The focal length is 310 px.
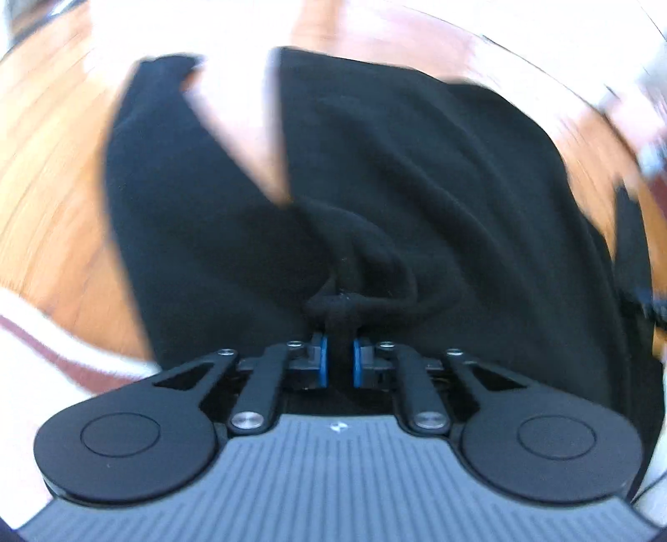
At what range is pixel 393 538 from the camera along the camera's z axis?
0.037 metres

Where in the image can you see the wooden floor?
[50,175]

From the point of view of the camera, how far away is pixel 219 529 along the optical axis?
37 millimetres
